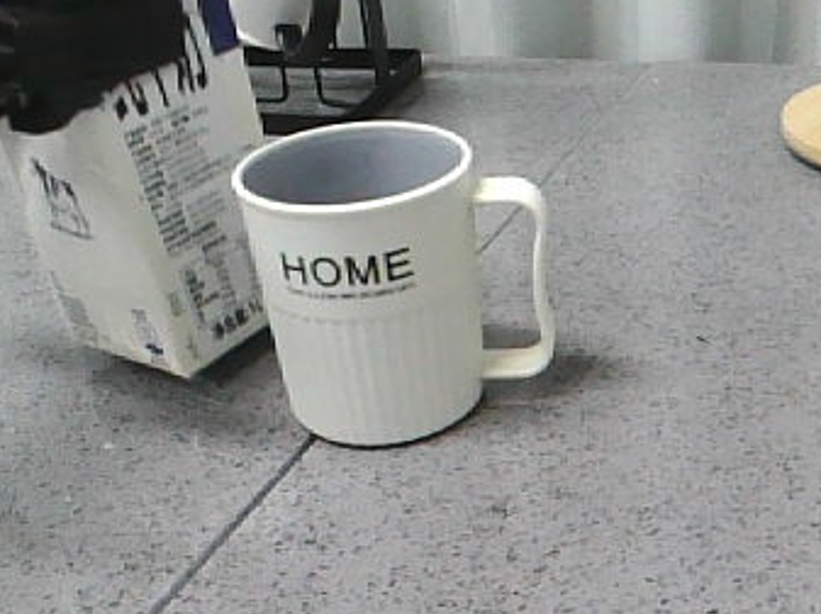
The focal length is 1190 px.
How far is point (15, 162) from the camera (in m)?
0.45
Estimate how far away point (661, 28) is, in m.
0.79
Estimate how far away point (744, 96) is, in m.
0.72
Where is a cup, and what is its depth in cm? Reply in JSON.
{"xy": [356, 210], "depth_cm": 37.2}
